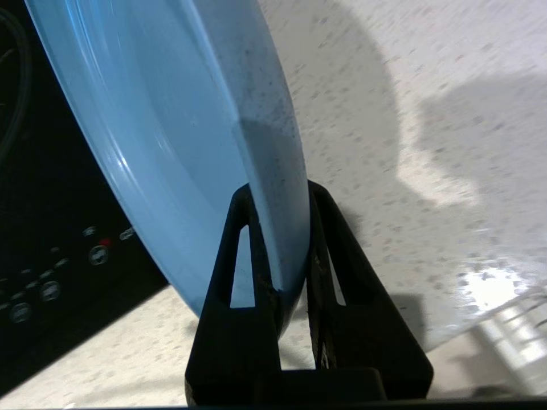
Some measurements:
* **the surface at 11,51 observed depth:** 323 millimeters
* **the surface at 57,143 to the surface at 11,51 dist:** 117 millimeters
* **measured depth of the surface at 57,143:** 286 millimeters
